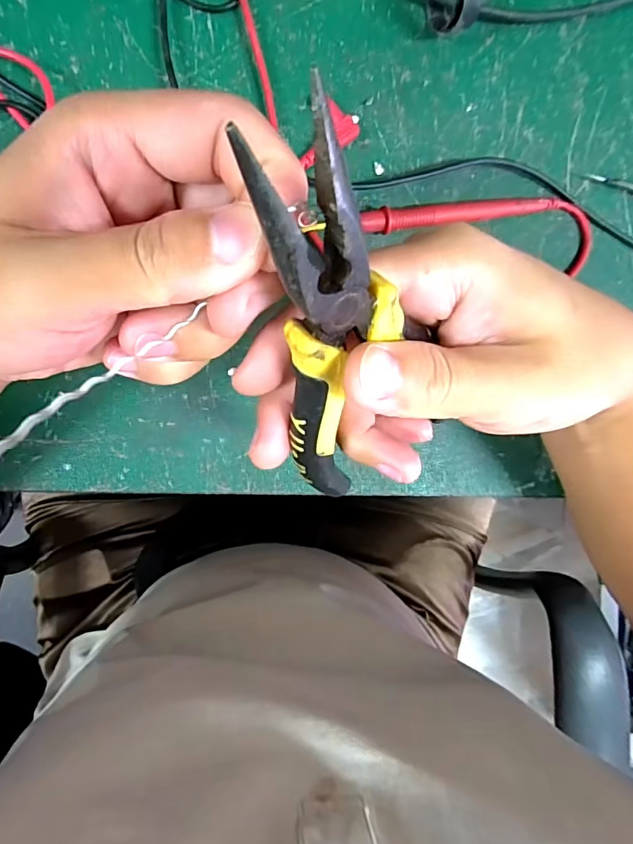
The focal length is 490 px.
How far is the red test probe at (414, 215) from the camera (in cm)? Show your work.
Endpoints: (299, 227), (556, 209)
True size ≈ 14.2 cm
Apparent size = √((556 - 299)² + (227 - 209)²) = 258 px
Distance = focal length × true size / apparent size = 490 × 14.2 / 258 = 27.0 cm
